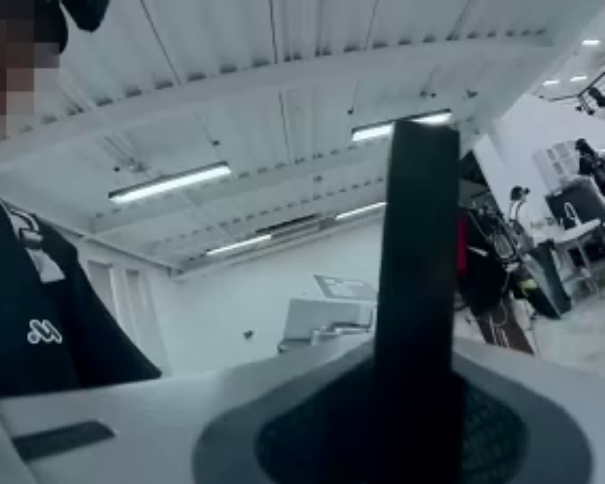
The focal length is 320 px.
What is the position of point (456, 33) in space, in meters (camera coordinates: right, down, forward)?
(1.193, -1.714, 2.066)

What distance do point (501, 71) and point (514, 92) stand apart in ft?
1.528

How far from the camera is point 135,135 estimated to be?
2528mm

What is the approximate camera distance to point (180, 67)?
1.965m

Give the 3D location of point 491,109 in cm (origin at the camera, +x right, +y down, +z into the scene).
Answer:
(238.3, -168.5, 341.6)

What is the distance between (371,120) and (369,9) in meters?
1.512

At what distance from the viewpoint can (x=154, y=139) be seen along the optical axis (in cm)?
265.7

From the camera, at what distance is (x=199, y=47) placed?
184.6cm

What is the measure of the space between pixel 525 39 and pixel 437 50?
3.402 ft

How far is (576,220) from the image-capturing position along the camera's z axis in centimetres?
276.4

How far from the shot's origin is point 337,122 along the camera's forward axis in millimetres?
3129

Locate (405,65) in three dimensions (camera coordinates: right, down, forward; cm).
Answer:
(75.5, -138.2, 217.7)

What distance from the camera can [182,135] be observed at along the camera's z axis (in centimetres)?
270.8

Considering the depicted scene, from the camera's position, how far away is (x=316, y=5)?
1.674 m

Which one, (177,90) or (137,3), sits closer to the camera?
(137,3)

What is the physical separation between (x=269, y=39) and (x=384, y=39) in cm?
87.2

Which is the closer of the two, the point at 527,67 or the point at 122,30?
the point at 122,30

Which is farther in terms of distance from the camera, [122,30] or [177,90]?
[177,90]

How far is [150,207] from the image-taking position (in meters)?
3.796

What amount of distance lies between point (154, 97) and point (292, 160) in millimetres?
1853

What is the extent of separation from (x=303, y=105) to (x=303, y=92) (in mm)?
183
